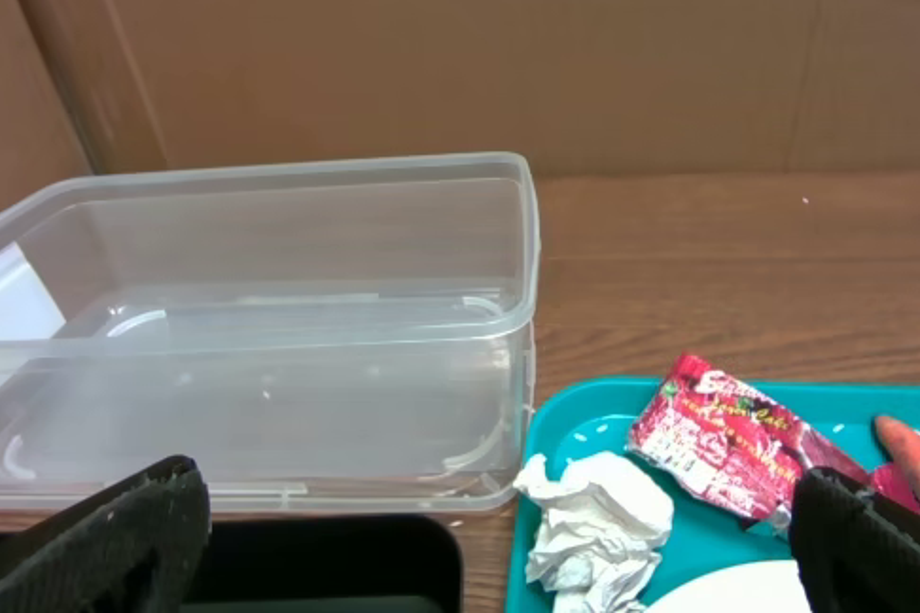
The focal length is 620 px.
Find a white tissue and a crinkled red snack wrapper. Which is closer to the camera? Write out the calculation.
White tissue: at (606, 507), depth ≈ 24.5 cm
Crinkled red snack wrapper: at (716, 432), depth ≈ 29.2 cm
Depths: 24.5 < 29.2
Closer: white tissue
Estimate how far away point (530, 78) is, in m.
0.579
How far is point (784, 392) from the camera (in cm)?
32.0
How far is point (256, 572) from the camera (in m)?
0.248
